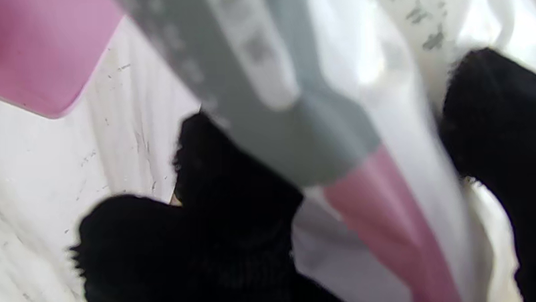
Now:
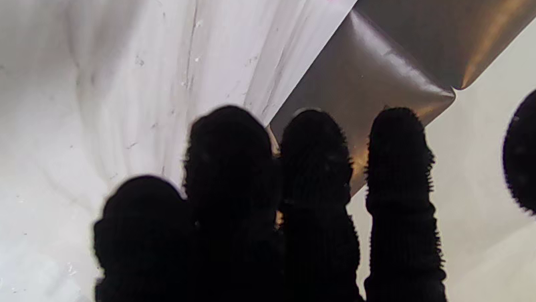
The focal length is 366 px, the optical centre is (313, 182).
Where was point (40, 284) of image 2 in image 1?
out of view
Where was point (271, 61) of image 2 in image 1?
[122, 147]
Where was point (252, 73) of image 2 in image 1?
[101, 167]
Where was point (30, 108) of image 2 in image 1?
out of view
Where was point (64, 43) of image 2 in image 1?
out of view
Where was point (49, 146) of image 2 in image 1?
out of view
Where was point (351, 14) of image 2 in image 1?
hidden
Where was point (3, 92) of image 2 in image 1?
out of view
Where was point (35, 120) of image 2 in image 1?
out of view
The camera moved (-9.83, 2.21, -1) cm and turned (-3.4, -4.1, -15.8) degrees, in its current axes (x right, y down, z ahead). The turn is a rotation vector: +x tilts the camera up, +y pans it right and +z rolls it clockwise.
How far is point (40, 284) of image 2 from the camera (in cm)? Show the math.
Match in image 1: out of view, so can't triangulate
Depth by eye ≈ 30.1 cm
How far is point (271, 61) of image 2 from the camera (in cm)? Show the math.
Match in image 1: (122, 147)
Lens distortion: small
Corrected for the turn = (122, 147) rotated by (3.4, 4.1, 15.8) degrees = (171, 80)
Disparity in x = 171 - 271 = -100 px
Pixels from centre = 171 - 313 = -142 px
Depth = (focal length * move right - pixels from centre * move ahead) / disparity = (366 * (-9.83) - (-142) * (-1)) / (-100) = (-3597.78 - 142) / (-100) = -3739.78 / (-100) = 37.4 cm
